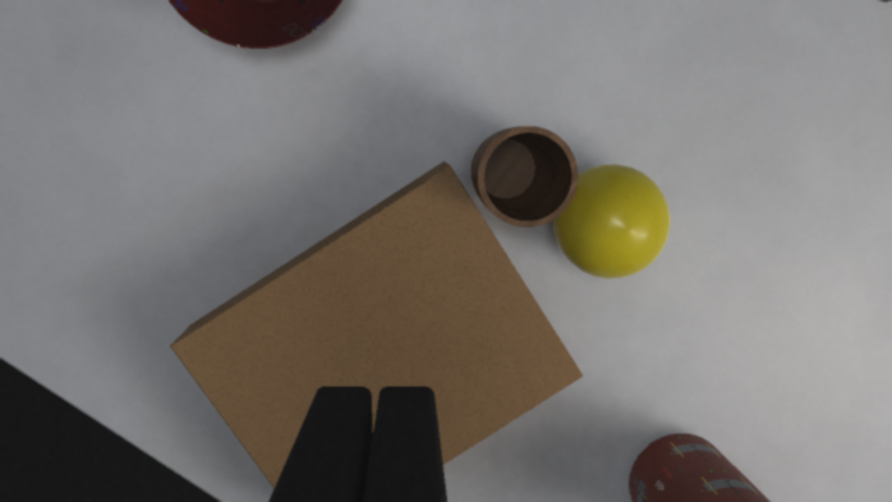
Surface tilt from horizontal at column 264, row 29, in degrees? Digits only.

54

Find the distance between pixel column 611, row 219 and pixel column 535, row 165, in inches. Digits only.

3

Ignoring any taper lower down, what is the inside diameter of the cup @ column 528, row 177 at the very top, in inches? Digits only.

2

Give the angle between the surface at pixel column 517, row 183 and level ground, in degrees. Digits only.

1

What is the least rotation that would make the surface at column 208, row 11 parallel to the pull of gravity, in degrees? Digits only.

36

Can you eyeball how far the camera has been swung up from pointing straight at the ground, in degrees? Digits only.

10

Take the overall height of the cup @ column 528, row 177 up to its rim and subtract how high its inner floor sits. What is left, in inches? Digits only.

3

